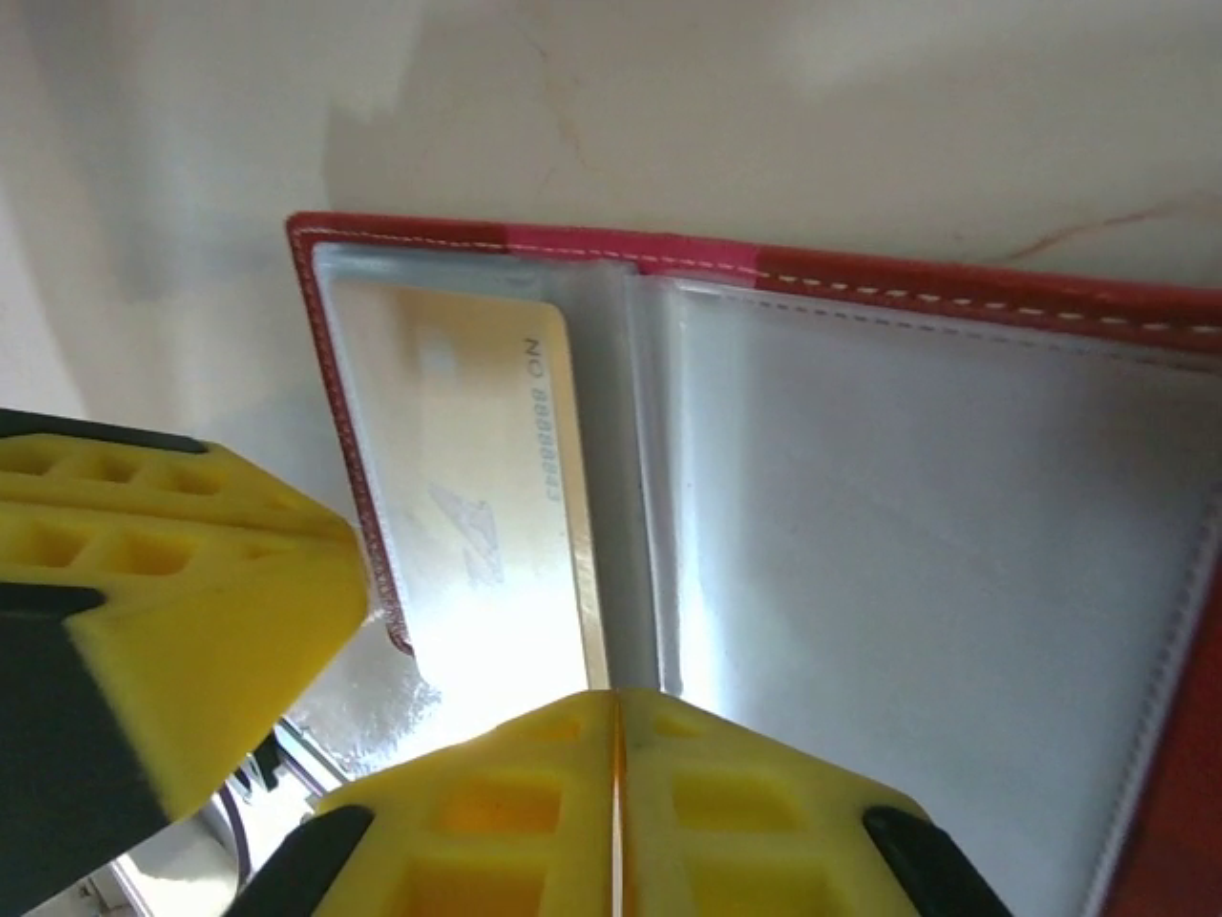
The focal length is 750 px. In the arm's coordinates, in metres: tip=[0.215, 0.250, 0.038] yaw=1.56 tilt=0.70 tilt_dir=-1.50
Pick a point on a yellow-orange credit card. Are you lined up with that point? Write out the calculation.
Yellow-orange credit card: pixel (455, 377)
Going straight down, the gripper lands at: (705, 644)
Offset right in the image ≈ -0.043 m
Offset up in the image ≈ 0.032 m
Image right, in the arm's axes = (cos(yaw), sin(yaw)) = (cos(1.56), sin(1.56)) = (0.011, 1.000)
Image up, in the arm's axes = (-sin(yaw), cos(yaw)) = (-1.000, 0.011)
Move = offset right × image right + offset up × image up = -0.043 × (0.011, 1.000) + 0.032 × (-1.000, 0.011) = (-0.032, -0.043) m
Target = tip + move = (0.215, 0.250) + (-0.032, -0.043) = (0.183, 0.207) m
Distance to move = √((-0.032)² + (-0.043)²) = 0.054 m
Lined up (within 0.02 m)? 0.054 ≥ 0.02, so no
